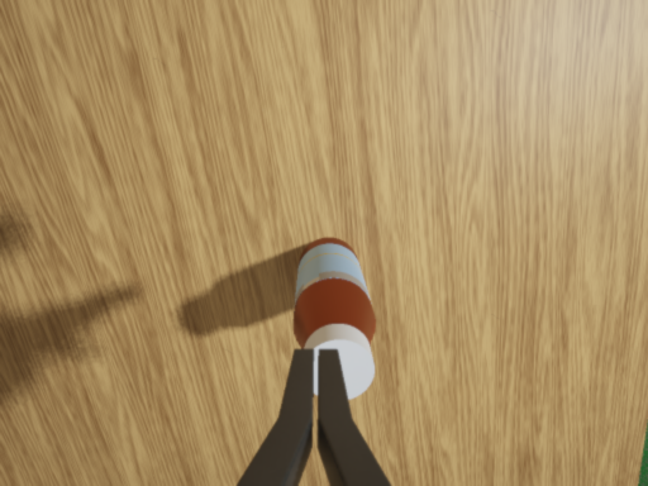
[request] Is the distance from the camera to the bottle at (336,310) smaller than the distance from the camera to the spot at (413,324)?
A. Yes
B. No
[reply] A.
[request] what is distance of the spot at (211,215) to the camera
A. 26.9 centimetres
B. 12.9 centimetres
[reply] A.
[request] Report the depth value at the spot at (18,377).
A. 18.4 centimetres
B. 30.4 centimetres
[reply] B.
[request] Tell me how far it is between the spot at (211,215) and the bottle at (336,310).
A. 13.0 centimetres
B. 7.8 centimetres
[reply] A.
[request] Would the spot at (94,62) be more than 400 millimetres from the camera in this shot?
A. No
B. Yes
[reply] A.
